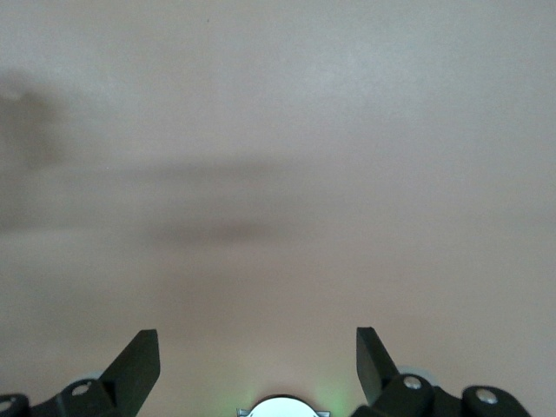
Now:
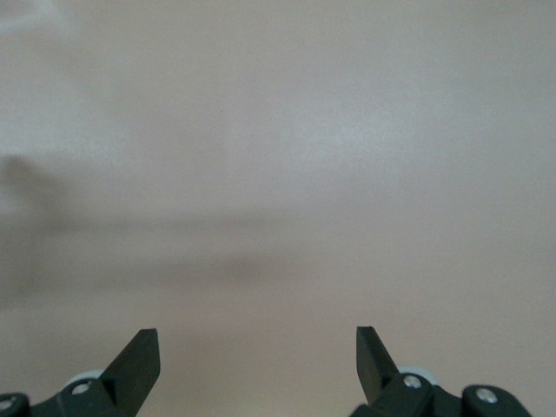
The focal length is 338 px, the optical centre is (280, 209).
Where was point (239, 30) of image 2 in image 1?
out of view
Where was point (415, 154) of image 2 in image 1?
[444, 76]
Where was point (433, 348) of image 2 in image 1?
[446, 299]
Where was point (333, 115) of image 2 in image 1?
[344, 25]
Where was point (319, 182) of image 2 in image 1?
[325, 111]
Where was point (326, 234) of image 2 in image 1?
[332, 173]
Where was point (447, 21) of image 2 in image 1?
out of view
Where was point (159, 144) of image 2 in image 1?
[134, 65]
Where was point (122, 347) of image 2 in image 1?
[110, 296]
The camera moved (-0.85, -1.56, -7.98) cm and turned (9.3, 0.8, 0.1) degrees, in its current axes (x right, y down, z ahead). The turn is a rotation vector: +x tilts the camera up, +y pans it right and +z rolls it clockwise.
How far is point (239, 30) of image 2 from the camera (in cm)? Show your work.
Match in image 1: out of view, so can't triangulate
Depth by eye ≈ 57.7 cm
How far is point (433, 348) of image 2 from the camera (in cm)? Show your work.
Match in image 1: (446, 299)
Lens distortion: small
Corrected for the turn = (446, 299) rotated by (-9.3, -0.8, -0.1) degrees = (450, 360)
Disparity in x = 450 − 433 = 17 px
Pixels from centre = 450 − 280 = 170 px
Depth = (focal length × move right − pixels from centre × move ahead) ÷ disparity = (338 × (-0.85) − 170 × (-7.98)) ÷ 17 = (-287.3 − (-1356.6)) ÷ 17 = 1069.3 ÷ 17 = 62.9 cm
